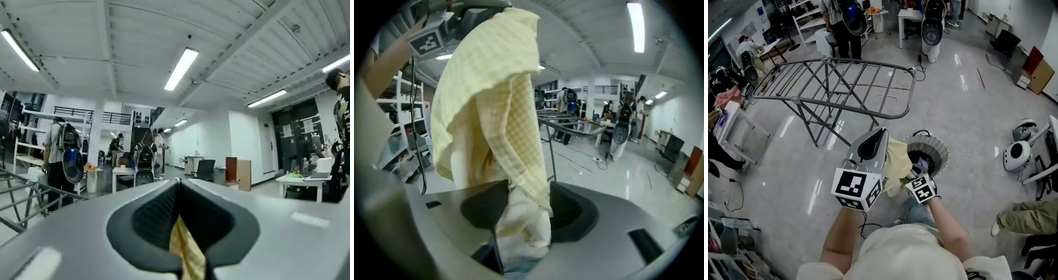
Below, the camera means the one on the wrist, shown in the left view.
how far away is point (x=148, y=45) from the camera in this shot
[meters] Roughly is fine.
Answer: 1.73 m
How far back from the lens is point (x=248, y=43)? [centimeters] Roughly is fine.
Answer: 134 cm
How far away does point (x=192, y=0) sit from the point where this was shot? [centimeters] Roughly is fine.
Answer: 93 cm
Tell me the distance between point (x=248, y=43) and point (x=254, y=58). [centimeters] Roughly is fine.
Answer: 72 cm
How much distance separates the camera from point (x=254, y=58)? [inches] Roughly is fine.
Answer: 74 in
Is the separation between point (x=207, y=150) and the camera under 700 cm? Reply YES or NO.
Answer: YES
